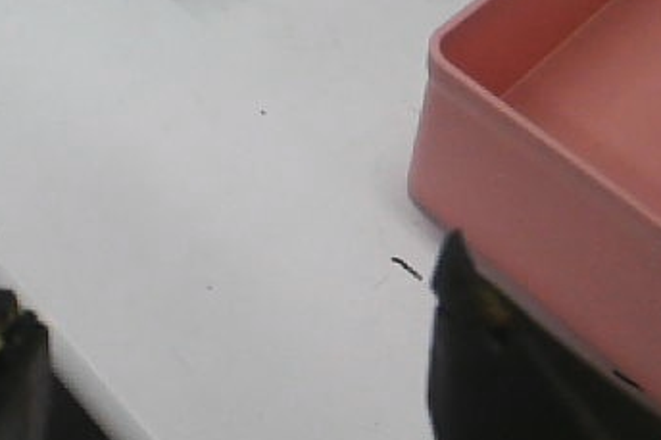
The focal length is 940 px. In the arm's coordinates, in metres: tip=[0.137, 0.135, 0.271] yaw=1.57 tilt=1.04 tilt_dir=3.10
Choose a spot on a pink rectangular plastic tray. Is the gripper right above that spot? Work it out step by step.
Pink rectangular plastic tray: pixel (629, 129)
Going straight down, the gripper lands: below the image
Error right in the image ≈ 0.208 m
Error up in the image ≈ 0.224 m
Image right, in the arm's axes = (cos(yaw), sin(yaw)) = (cos(1.57), sin(1.57)) = (0.001, 1.000)
Image up, in the arm's axes = (-sin(yaw), cos(yaw)) = (-1.000, 0.001)
Move = error right · image right + error up · image up = 0.208 · (0.001, 1.000) + 0.224 · (-1.000, 0.001) = (-0.224, 0.208) m
Goal = tip + move = (0.137, 0.135) + (-0.224, 0.208) = (-0.087, 0.343) m
Distance to move = √((-0.224)² + 0.208²) = 0.306 m
Lined up (within 0.02 m)? 0.306 ≥ 0.02, so no
